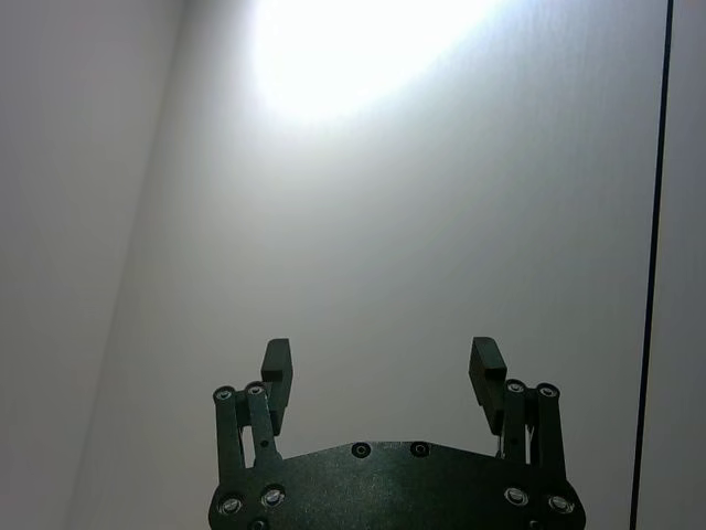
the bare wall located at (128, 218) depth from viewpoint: 35.2 in
